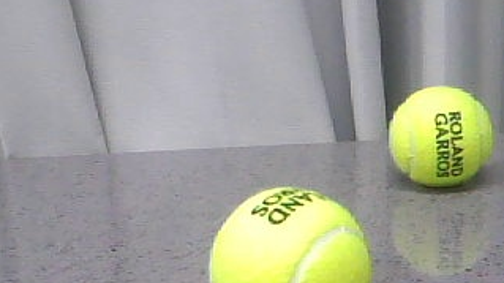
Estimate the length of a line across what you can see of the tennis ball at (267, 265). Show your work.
Physical span ≈ 6.6 cm
Endpoints: (211, 279), (366, 242)
Apparent span = √((366 − 211)² + (279 − 242)²) = 159 px
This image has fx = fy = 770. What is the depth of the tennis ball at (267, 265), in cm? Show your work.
Depth = focal length × physical span / apparent span = 770 × 6.6 / 159 = 32.0 cm
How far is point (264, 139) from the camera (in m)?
0.660
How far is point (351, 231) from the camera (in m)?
0.318
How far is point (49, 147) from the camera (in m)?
0.667
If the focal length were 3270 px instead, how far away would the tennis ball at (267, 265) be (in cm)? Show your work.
Depth = focal length × physical span / apparent span = 3270 × 6.6 / 159 = 135.7 cm
